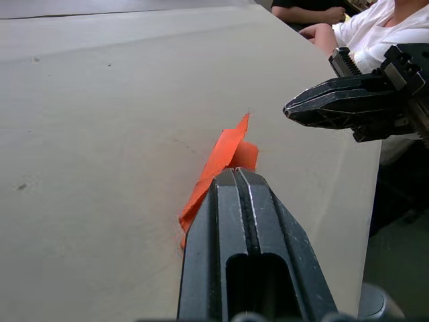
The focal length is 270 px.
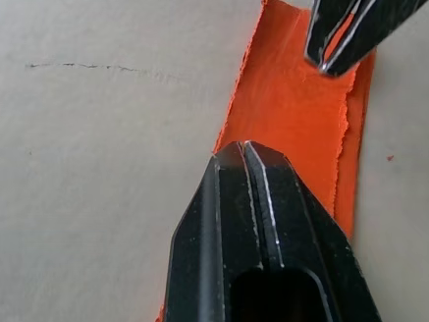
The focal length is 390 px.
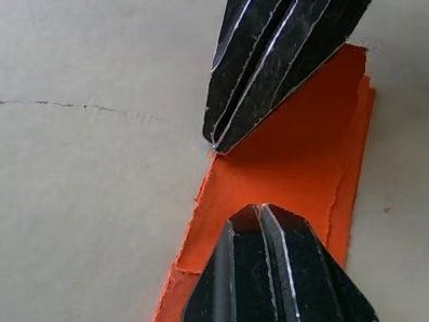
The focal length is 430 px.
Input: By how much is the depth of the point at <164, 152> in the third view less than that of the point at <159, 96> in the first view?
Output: 15.1 centimetres
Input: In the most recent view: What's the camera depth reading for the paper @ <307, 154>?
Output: 11.6 centimetres
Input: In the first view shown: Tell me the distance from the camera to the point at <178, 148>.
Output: 23.6 centimetres
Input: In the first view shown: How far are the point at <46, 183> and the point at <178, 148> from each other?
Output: 10.5 centimetres
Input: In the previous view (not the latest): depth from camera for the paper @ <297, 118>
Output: 11.3 centimetres
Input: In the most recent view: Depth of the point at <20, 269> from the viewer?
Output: 9.5 centimetres
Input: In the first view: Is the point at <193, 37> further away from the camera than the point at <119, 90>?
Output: Yes
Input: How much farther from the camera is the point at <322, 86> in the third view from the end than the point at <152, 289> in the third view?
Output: 7.8 centimetres
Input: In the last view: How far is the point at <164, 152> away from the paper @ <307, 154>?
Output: 3.8 centimetres
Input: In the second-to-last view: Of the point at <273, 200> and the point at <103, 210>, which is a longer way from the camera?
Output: The point at <103, 210>
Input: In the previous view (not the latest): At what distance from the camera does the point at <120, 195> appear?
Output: 10.0 centimetres
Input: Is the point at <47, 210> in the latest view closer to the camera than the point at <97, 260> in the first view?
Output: Yes
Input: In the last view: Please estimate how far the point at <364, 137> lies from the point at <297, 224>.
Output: 4.9 centimetres
